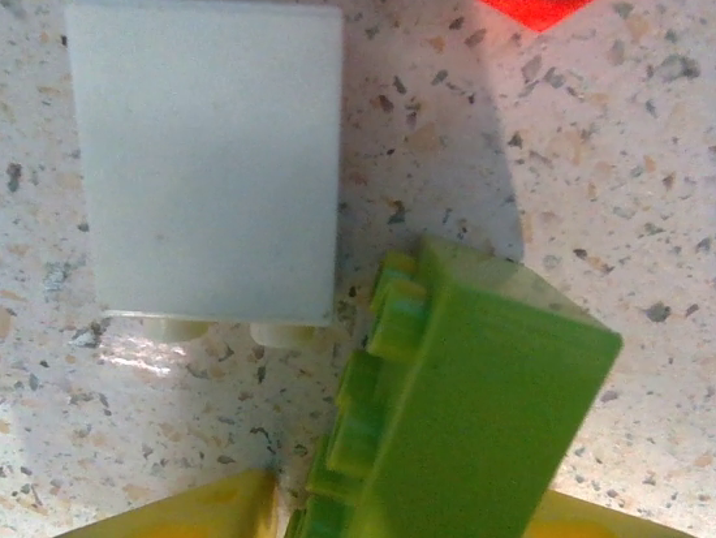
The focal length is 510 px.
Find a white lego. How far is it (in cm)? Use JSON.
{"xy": [205, 159], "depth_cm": 6.2}
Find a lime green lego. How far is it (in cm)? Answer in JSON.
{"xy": [473, 433], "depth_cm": 5.3}
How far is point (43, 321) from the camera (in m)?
0.084
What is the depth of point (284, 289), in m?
0.066
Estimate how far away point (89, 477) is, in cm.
9.3
